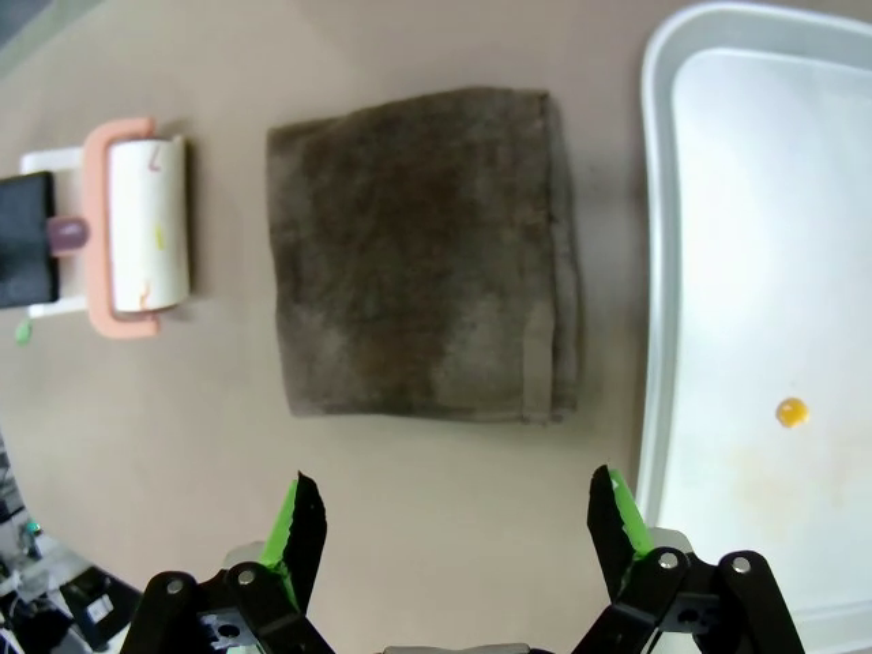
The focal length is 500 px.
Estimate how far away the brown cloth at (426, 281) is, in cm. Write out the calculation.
Physical size: about 16.5 cm
Edges: (412, 97), (437, 418)
Size in the image = sqrt((437 - 412)^2 + (418 - 97)^2) = 322 px
Distance from the camera = focal length * physical size / size in the image = 500 * 16.5 / 322 = 25.6 cm
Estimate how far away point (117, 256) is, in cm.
25.3
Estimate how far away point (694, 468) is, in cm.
22.8
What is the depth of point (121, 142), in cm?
24.1
